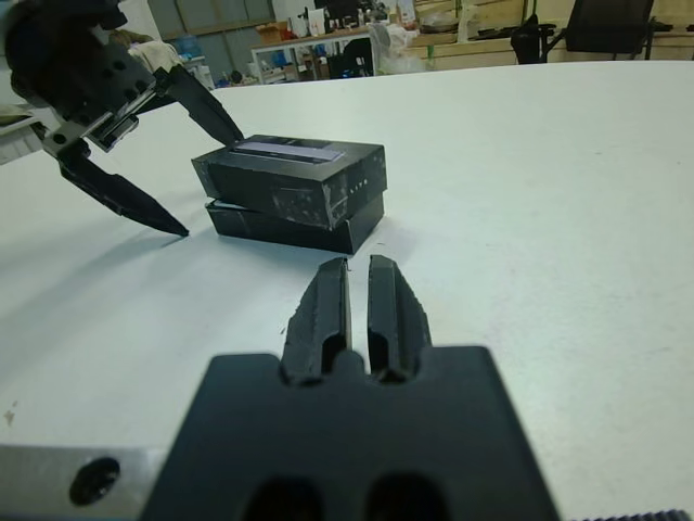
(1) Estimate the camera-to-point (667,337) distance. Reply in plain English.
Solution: About 115 millimeters from the camera.
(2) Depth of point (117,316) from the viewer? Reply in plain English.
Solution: 170 millimeters, roughly.
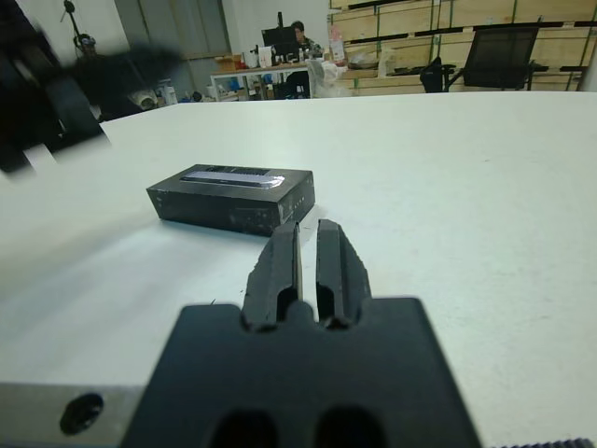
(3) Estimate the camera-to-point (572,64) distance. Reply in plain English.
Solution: About 2030 millimeters from the camera.
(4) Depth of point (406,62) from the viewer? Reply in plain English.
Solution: 2744 millimeters, roughly.
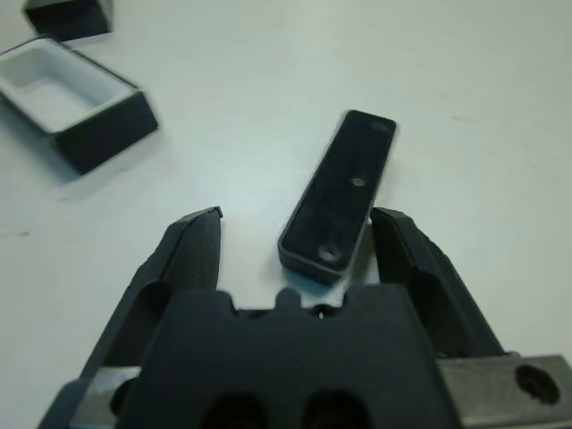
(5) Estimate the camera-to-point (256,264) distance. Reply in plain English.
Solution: About 111 millimeters from the camera.
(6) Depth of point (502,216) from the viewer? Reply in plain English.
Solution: 123 millimeters, roughly.
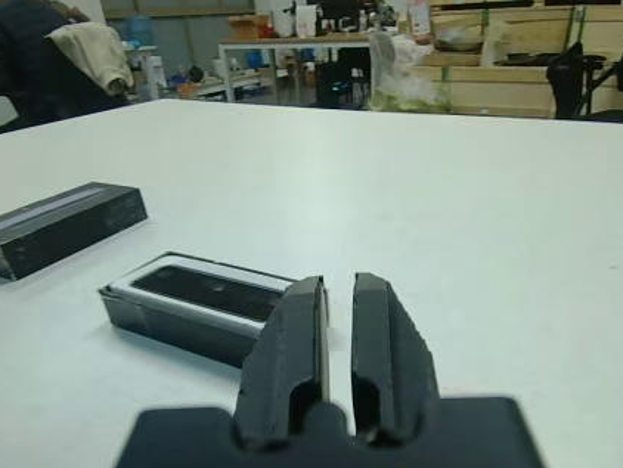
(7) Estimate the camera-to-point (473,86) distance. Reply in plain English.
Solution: About 2800 millimeters from the camera.
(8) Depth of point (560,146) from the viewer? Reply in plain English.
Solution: 495 millimeters, roughly.
